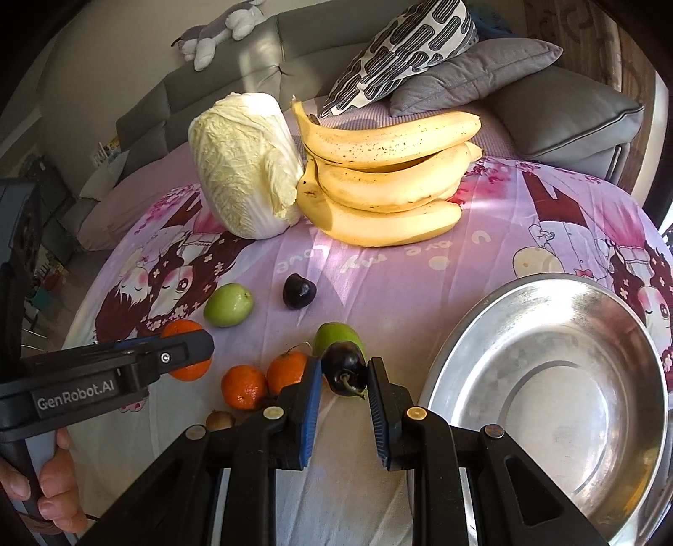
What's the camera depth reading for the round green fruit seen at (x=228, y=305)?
21.9 centimeters
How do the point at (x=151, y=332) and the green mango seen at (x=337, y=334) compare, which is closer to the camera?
The green mango seen at (x=337, y=334)
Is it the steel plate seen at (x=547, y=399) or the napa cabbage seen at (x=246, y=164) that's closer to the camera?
The steel plate
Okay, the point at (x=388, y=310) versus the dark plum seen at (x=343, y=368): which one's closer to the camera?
The dark plum seen at (x=343, y=368)
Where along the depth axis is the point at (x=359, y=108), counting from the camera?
45.5 centimeters
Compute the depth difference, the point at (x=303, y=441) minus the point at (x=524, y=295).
-8.8 centimeters
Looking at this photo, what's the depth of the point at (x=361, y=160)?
20.9 centimeters
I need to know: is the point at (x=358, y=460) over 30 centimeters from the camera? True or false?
False
